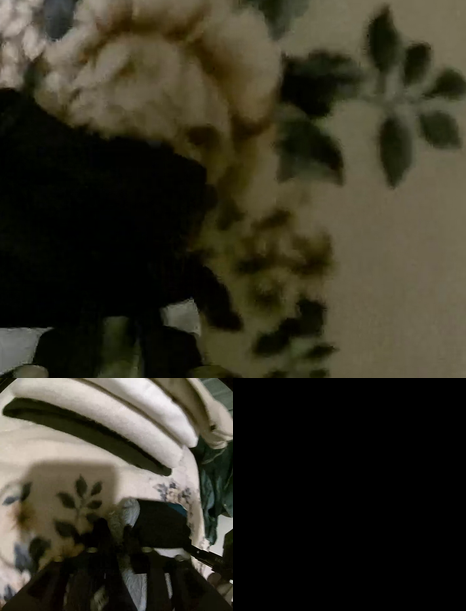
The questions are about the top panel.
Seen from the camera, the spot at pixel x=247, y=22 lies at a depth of 14.0 cm.
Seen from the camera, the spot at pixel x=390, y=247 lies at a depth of 13.7 cm.
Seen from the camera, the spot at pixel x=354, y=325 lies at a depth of 13.9 cm.
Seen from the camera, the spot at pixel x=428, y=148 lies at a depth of 13.3 cm.
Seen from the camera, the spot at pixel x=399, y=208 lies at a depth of 13.6 cm.
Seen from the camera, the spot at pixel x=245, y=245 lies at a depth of 14.3 cm.
